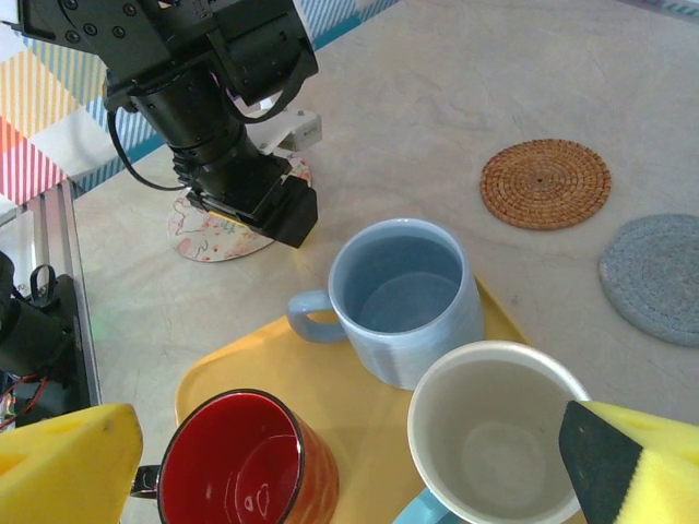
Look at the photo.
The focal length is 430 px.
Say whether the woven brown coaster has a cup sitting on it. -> No, the woven brown coaster has nothing on it.
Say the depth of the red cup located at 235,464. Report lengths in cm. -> 30.0
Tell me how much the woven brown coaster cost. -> Can't tell from the photo
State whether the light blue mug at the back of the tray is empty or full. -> Empty
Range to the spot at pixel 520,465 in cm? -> 26.4
